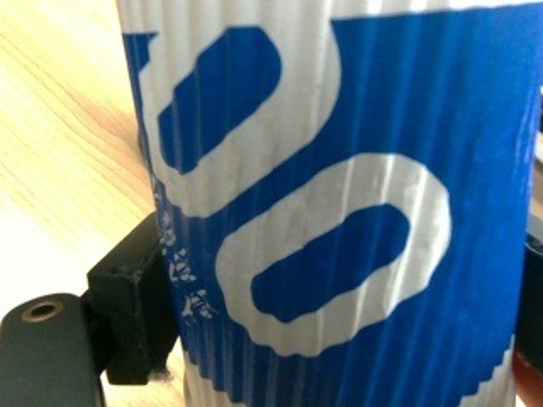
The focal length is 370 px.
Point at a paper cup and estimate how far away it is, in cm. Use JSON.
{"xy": [338, 114], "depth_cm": 4.3}
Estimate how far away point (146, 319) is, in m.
0.068
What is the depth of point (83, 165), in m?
0.198
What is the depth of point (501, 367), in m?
0.063
